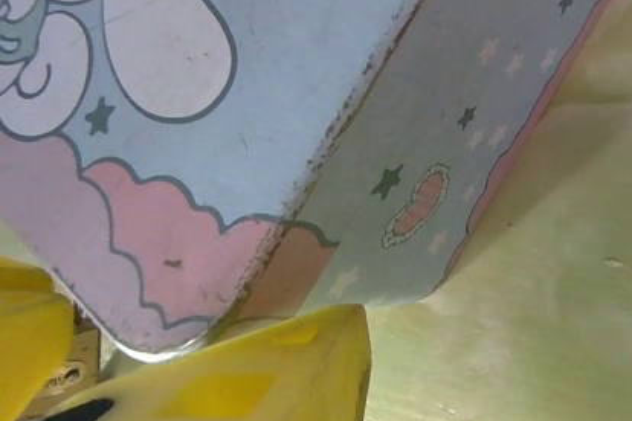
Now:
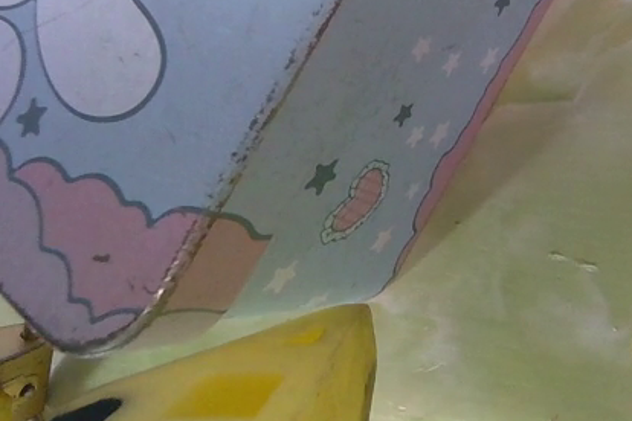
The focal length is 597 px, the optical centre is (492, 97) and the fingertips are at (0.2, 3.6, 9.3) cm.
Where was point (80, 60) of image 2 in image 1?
[148, 59]
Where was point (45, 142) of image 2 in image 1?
[113, 142]
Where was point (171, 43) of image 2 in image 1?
[242, 44]
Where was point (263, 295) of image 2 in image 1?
[326, 299]
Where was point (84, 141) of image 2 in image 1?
[154, 142]
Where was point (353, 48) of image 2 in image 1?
[427, 52]
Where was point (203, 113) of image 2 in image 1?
[277, 118]
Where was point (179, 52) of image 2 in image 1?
[250, 54]
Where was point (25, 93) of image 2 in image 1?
[92, 91]
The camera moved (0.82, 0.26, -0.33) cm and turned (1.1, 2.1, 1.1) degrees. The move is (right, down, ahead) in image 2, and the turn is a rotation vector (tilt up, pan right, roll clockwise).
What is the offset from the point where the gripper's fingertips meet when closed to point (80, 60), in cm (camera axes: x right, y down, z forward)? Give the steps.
In image 1: (148, 59)
Lens distortion: small
Without the rotation = (148, 59) rotated by (-1.1, -2.1, -1.1) degrees = (118, 77)
Disparity in x = 118 - 80 = 38 px
Pixels from centre = 118 - 492 = -374 px
Depth = (focal length * move right - pixels from centre * move ahead) / disparity = (597 * 0.82 - (-374) * (-0.33)) / 38 = (489.54 - 123.42) / 38 = 366.12 / 38 = 9.6 cm
Right of the camera = (x - centre x) * depth / focal length = (80 - 492) * 9.6 / 597 = -6.6 cm
Down from the camera = (y - centre y) * depth / focal length = (60 - 97) * 9.6 / 597 = -0.6 cm
Offset = (right, down, depth) - fingertips = (-6.6, -0.6, 9.6) - (0.2, 3.6, 9.3) = (-6.8, -4.2, 0.3) cm
Is that point where the fingertips would close? no
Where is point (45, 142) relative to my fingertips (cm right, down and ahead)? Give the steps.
In image 1: (113, 142)
Lens distortion: small
Without the rotation = (113, 142) rotated by (-1.1, -2.1, -1.1) degrees = (82, 162)
Disparity in x = 82 - 45 = 37 px
Pixels from centre = 82 - 492 = -410 px
Depth = (focal length * move right - pixels from centre * move ahead) / disparity = (597 * 0.82 - (-410) * (-0.33)) / 37 = (489.54 - 135.3) / 37 = 354.24 / 37 = 9.6 cm
Right of the camera = (x - centre x) * depth / focal length = (45 - 492) * 9.6 / 597 = -7.2 cm
Down from the camera = (y - centre y) * depth / focal length = (142 - 97) * 9.6 / 597 = 0.7 cm
Offset = (right, down, depth) - fingertips = (-7.2, 0.7, 9.6) - (0.2, 3.6, 9.3) = (-7.4, -2.9, 0.3) cm
Is that point where the fingertips would close? no
